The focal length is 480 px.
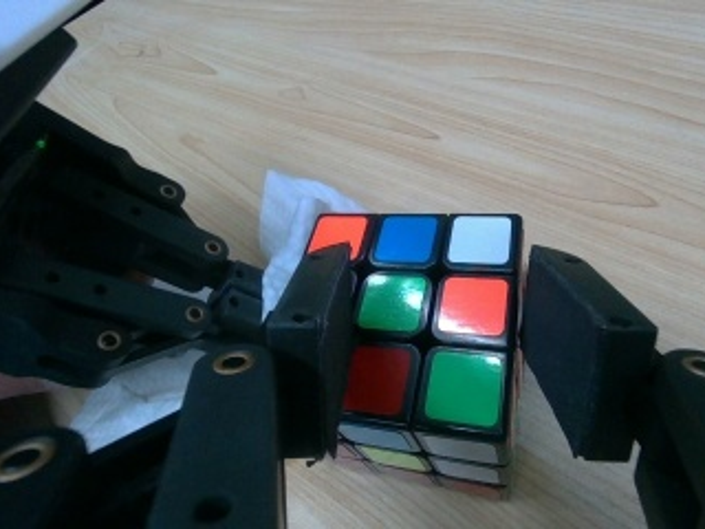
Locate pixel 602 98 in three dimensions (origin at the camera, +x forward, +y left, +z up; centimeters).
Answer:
(20.9, -11.4, 7.6)

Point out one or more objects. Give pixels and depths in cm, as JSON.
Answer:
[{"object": "cube", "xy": [426, 331], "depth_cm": 8.9}]

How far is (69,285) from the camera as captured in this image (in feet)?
0.39

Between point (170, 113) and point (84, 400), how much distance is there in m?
0.19

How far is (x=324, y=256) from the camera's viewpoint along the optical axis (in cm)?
9.5

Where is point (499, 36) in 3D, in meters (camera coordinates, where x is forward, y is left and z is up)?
(0.260, -0.082, 0.127)

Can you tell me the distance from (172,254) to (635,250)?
15.3cm

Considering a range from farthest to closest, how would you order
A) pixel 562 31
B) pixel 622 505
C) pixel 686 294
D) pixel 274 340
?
pixel 562 31, pixel 686 294, pixel 622 505, pixel 274 340

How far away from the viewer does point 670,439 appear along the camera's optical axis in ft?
0.19

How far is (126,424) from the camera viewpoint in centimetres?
17.1

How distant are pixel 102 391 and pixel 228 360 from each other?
0.14 meters

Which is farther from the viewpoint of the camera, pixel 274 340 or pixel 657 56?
pixel 657 56

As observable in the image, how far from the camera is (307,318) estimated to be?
0.07 m

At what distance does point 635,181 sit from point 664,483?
0.489ft

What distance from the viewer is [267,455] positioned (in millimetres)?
52

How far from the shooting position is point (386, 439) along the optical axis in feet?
0.29

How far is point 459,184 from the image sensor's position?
203 millimetres

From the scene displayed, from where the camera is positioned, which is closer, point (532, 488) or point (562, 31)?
point (532, 488)
